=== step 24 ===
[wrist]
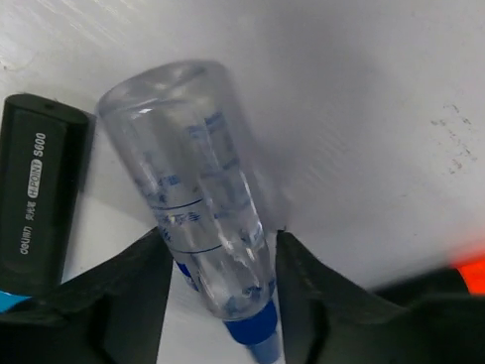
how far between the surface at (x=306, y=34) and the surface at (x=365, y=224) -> approximately 78 mm
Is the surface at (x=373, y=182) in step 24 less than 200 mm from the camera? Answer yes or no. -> yes
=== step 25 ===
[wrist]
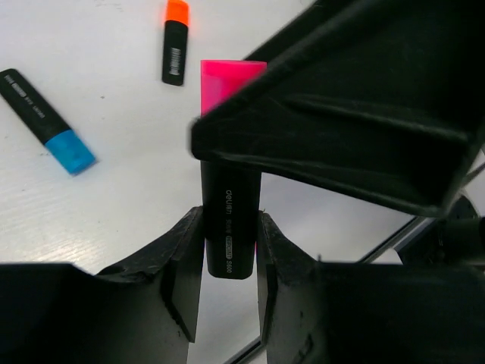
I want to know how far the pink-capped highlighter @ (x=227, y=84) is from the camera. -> approximately 111 mm
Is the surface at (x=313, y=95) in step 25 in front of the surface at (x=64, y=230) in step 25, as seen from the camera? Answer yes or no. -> yes
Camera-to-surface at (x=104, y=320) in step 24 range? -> approximately 76 mm
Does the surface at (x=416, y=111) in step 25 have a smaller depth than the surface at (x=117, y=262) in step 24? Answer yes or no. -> yes
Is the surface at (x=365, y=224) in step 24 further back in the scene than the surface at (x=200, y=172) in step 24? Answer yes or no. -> yes
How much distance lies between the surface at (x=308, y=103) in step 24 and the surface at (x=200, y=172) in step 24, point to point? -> approximately 44 mm
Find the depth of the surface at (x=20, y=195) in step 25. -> approximately 240 mm
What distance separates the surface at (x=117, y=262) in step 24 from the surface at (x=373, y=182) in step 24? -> approximately 94 mm
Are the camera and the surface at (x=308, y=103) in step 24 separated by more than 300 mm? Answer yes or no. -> no
